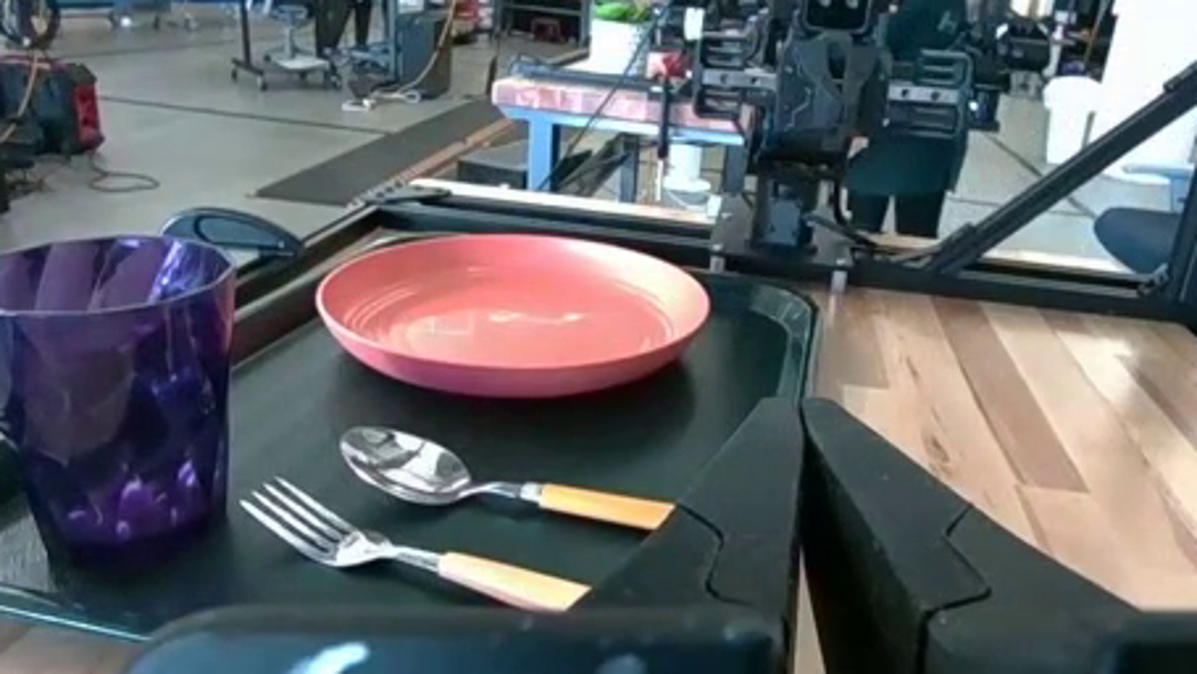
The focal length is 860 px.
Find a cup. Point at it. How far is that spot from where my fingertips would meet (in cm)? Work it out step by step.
Where the fingertips would meet: at (806, 441), depth ≈ 11.0 cm
Cup: at (93, 314), depth ≈ 30.6 cm
Ahead = object depth - fingertip depth = 30.6 - 11.0 = 19.6 cm
Right of the fingertips ≈ -24.0 cm
Down from the fingertips ≈ -1.1 cm
Straight-line distance = sqrt(ahead^2 + right^2 + down^2) = sqrt(19.6^2 + (-24.0)^2 + (-1.1)^2) = 31.0 cm
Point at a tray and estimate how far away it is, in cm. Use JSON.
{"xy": [630, 440], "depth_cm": 47.7}
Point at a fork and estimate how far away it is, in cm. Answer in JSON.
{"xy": [285, 509], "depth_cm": 38.6}
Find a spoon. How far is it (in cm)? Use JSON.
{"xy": [401, 464], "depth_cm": 41.8}
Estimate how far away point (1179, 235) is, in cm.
74.2
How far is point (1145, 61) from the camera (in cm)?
436.4
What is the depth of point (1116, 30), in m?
4.409
